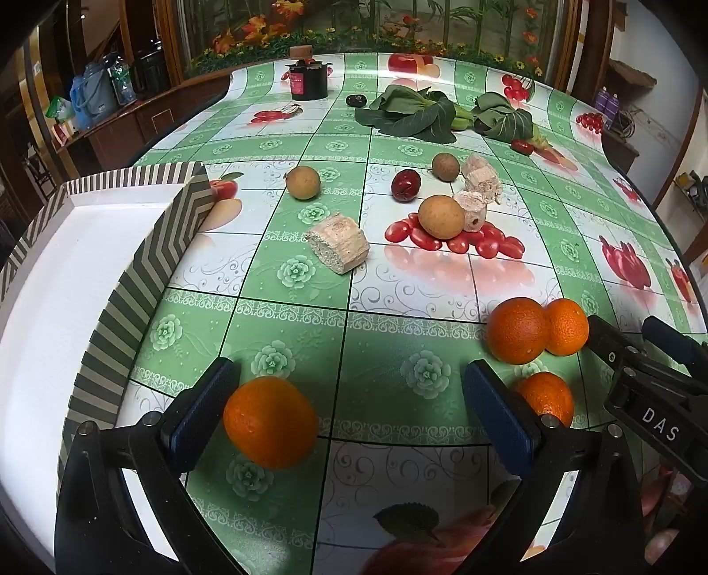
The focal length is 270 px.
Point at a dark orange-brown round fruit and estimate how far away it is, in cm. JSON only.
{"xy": [269, 420], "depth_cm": 7.5}
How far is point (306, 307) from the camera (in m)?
0.13
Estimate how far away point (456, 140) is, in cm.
25.5
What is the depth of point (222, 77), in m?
0.82
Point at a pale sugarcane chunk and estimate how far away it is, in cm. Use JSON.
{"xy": [335, 240], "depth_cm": 12.5}
